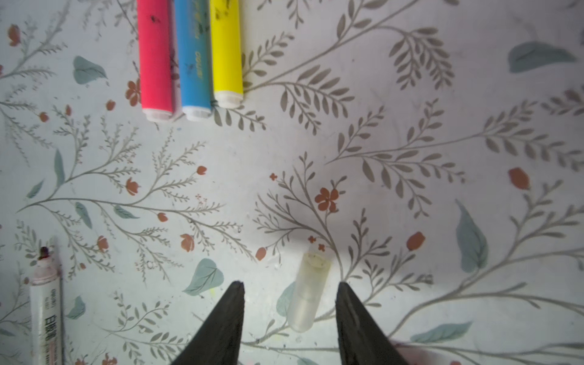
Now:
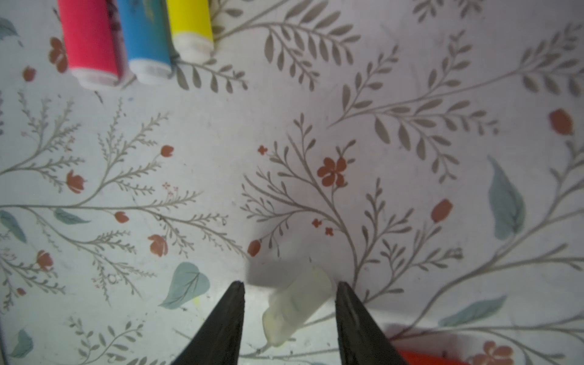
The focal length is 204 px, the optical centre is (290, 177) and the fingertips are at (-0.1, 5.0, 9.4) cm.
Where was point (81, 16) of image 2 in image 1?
[153, 72]
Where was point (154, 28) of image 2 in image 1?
[202, 83]
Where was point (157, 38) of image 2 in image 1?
[203, 90]
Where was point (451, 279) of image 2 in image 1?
[423, 300]
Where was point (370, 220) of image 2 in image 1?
[355, 242]
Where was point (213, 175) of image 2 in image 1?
[234, 192]
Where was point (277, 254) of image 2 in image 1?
[279, 260]
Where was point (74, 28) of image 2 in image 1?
[148, 80]
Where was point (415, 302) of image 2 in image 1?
[391, 316]
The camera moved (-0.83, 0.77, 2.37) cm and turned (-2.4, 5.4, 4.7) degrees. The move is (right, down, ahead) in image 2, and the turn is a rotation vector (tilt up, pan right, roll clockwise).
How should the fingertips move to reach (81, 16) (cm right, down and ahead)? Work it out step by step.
In image 1: (153, 72)
Lens distortion: small
Without the rotation = (153, 72) rotated by (2.4, -5.4, -4.7) degrees = (110, 66)
Shift in y = 66 − 16 = 50 px
Pixels from centre = 66 − 177 = -111 px
Depth = (focal length × move down − pixels from centre × move ahead) / shift = (204 × 0.77 − (-111) × 2.37) / 50 = (157.08 − (-263.07)) / 50 = 420.15 / 50 = 8.4 cm
Right of the camera ≈ -8.6 cm
Down from the camera ≈ -6.2 cm
Offset = (right, down, depth) − fingertips = (-8.6, -6.2, 8.4) − (-0.1, 5.0, 9.4) = (-8.5, -11.2, -1.0) cm
Between the fingers? no
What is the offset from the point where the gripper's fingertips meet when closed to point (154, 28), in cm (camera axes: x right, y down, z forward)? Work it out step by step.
In image 1: (202, 83)
Lens distortion: small
Without the rotation = (202, 83) rotated by (2.4, -5.4, -4.7) degrees = (168, 76)
Shift in y = 76 − 28 = 48 px
Pixels from centre = 76 − 177 = -101 px
Depth = (focal length × move down − pixels from centre × move ahead) / shift = (204 × 0.77 − (-101) × 2.37) / 48 = (157.08 − (-239.37)) / 48 = 396.45 / 48 = 8.3 cm
Right of the camera ≈ -5.5 cm
Down from the camera ≈ -5.6 cm
Offset = (right, down, depth) − fingertips = (-5.5, -5.6, 8.3) − (-0.1, 5.0, 9.4) = (-5.4, -10.6, -1.1) cm
Between the fingers? no
